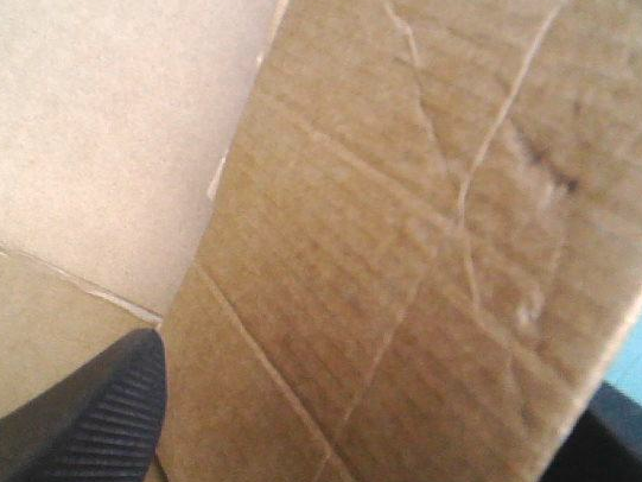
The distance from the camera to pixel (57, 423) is 3 inches.
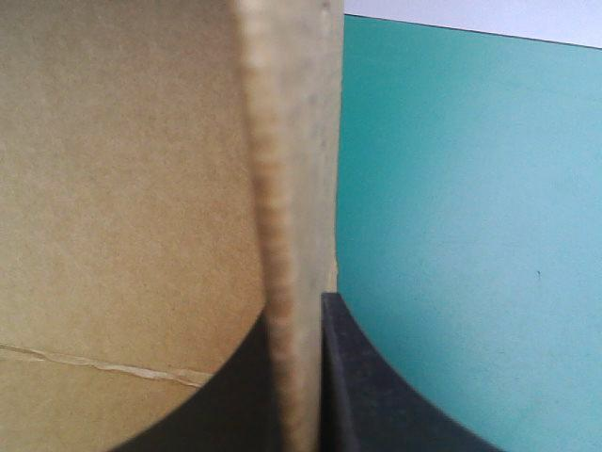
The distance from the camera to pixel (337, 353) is 3 inches.
